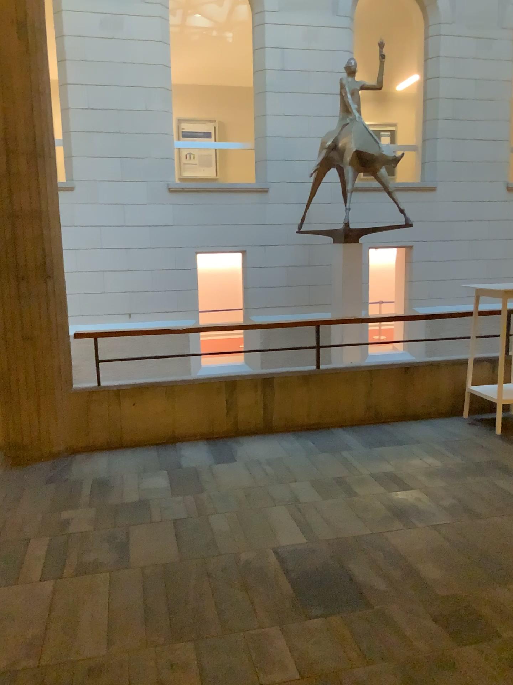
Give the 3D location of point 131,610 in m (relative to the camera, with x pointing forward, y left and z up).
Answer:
(2.44, 0.53, -1.18)

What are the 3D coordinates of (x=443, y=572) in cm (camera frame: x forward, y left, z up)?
(267, -88, -112)

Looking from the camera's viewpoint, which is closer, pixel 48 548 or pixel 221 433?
pixel 48 548

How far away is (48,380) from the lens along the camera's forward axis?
425 cm

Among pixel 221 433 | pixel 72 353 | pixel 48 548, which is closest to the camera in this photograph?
pixel 48 548

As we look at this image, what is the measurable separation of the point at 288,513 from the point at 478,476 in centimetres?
136

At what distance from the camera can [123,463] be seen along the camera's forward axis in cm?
416

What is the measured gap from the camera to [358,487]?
12.0ft

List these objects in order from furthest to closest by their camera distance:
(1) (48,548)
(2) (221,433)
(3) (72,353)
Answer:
(2) (221,433)
(3) (72,353)
(1) (48,548)

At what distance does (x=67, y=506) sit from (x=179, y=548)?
0.92 meters

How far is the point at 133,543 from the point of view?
9.83 ft

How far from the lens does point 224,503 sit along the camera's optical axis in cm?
346

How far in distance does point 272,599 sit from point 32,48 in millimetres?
3813

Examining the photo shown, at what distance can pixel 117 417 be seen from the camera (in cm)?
450

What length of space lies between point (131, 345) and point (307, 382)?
4.98ft

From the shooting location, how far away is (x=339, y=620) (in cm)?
234

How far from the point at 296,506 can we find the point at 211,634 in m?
1.22

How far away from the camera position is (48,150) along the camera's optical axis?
407cm

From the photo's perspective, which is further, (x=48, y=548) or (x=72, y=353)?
(x=72, y=353)

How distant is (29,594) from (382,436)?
295 centimetres

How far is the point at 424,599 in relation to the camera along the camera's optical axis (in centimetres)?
247

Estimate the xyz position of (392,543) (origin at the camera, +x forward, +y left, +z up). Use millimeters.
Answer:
(2943, -712, -1078)
